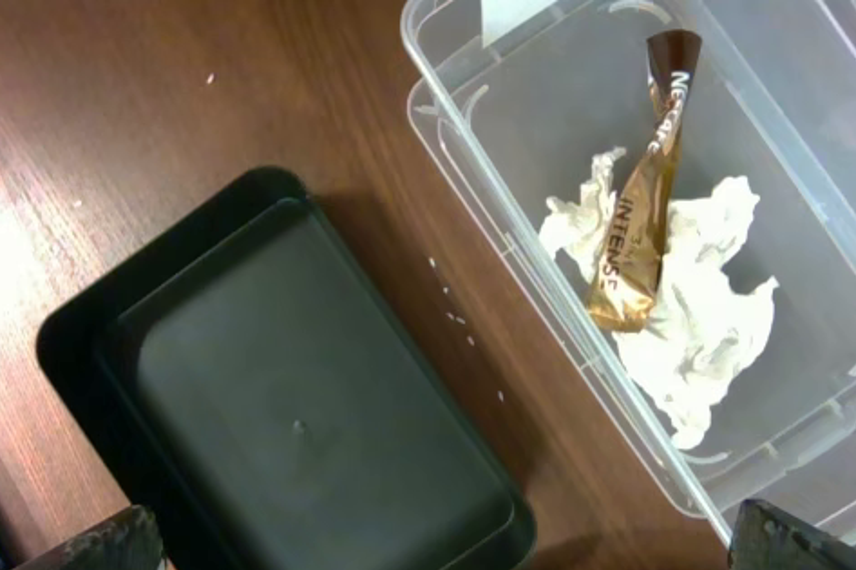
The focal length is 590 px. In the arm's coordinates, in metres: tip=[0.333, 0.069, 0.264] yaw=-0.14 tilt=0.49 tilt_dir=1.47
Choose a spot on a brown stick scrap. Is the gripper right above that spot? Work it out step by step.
Brown stick scrap: at (632, 199)
Going straight down, the gripper lands at: (458, 396)
Offset right in the image ≈ 0.098 m
Offset up in the image ≈ 0.116 m
Image right, in the arm's axes = (cos(yaw), sin(yaw)) = (cos(-0.14), sin(-0.14)) = (0.990, -0.140)
Image up, in the arm's axes = (-sin(yaw), cos(yaw)) = (0.140, 0.990)
Move = offset right · image right + offset up · image up = 0.098 · (0.990, -0.140) + 0.116 · (0.140, 0.990) = (0.113, 0.101) m
New position = tip + move = (0.333, 0.069) + (0.113, 0.101) = (0.446, 0.170) m
Length of the move = √(0.113² + 0.101²) = 0.152 m
Lined up (within 0.02 m)? 0.152 ≥ 0.02, so no
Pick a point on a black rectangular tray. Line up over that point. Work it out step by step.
Black rectangular tray: at (297, 435)
Going straight down, the gripper lands at: (458, 396)
Offset right in the image ≈ -0.100 m
Offset up in the image ≈ -0.025 m
Image right, in the arm's axes = (cos(yaw), sin(yaw)) = (cos(-0.14), sin(-0.14)) = (0.990, -0.140)
Image up, in the arm's axes = (-sin(yaw), cos(yaw)) = (0.140, 0.990)
Move = offset right · image right + offset up · image up = -0.100 · (0.990, -0.140) + (-0.025) · (0.140, 0.990) = (-0.103, -0.011) m
New position = tip + move = (0.333, 0.069) + (-0.103, -0.011) = (0.230, 0.058) m
Length of the move = √((-0.103)² + (-0.011)²) = 0.104 m
Lined up before moving (within 0.02 m)? 0.104 ≥ 0.02, so no
